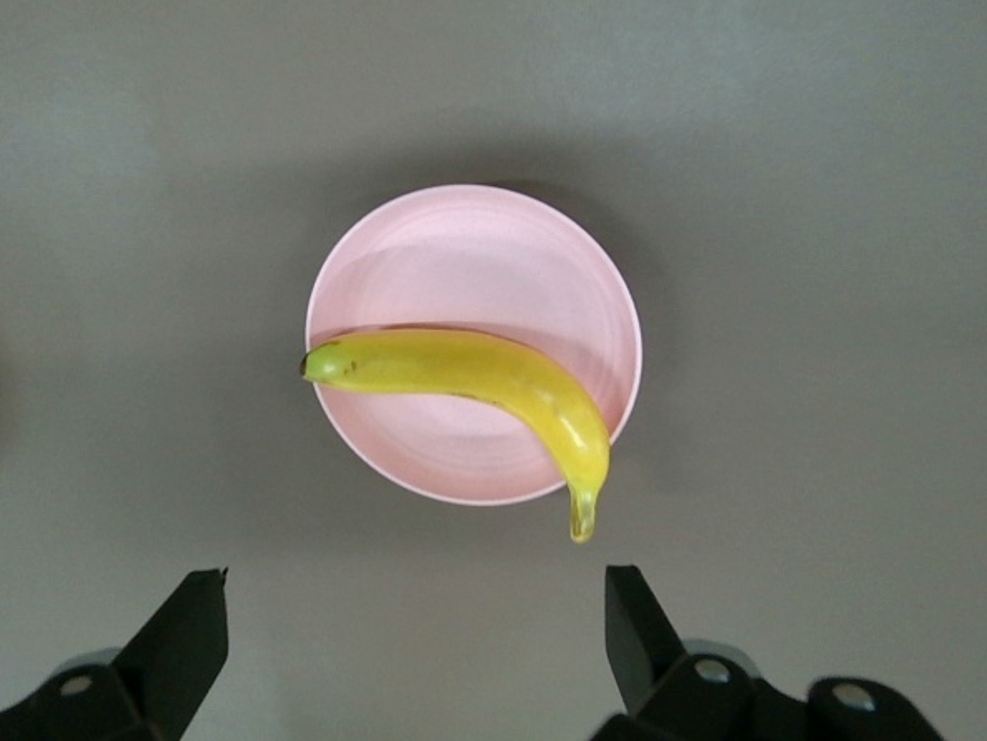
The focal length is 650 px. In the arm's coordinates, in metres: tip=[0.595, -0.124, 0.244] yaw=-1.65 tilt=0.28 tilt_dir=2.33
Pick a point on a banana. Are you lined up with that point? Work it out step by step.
Banana: pixel (475, 365)
Going straight down, the gripper lands at: (510, 320)
Error right in the picture ≈ -0.017 m
Error up in the picture ≈ -0.018 m
Picture right, in the arm's axes = (cos(yaw), sin(yaw)) = (cos(-1.65), sin(-1.65)) = (-0.079, -0.997)
Picture up, in the arm's axes = (-sin(yaw), cos(yaw)) = (0.997, -0.079)
Move = error right × picture right + error up × picture up = -0.017 × (-0.079, -0.997) + (-0.018) × (0.997, -0.079) = (-0.017, 0.018) m
Goal = tip + move = (0.595, -0.124) + (-0.017, 0.018) = (0.578, -0.106) m
Length of the move = √((-0.017)² + 0.018²) = 0.025 m
Lined up (within 0.02 m)? 0.025 ≥ 0.02, so no
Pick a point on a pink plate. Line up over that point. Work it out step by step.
Pink plate: pixel (451, 257)
Going straight down, the gripper lands at: (510, 320)
Error right in the picture ≈ -0.035 m
Error up in the picture ≈ 0.036 m
Picture right, in the arm's axes = (cos(yaw), sin(yaw)) = (cos(-1.65), sin(-1.65)) = (-0.079, -0.997)
Picture up, in the arm's axes = (-sin(yaw), cos(yaw)) = (0.997, -0.079)
Move = error right × picture right + error up × picture up = -0.035 × (-0.079, -0.997) + 0.036 × (0.997, -0.079) = (0.039, 0.032) m
Goal = tip + move = (0.595, -0.124) + (0.039, 0.032) = (0.634, -0.092) m
Length of the move = √(0.039² + 0.032²) = 0.050 m
Lined up before moving (within 0.02 m)? 0.050 ≥ 0.02, so no
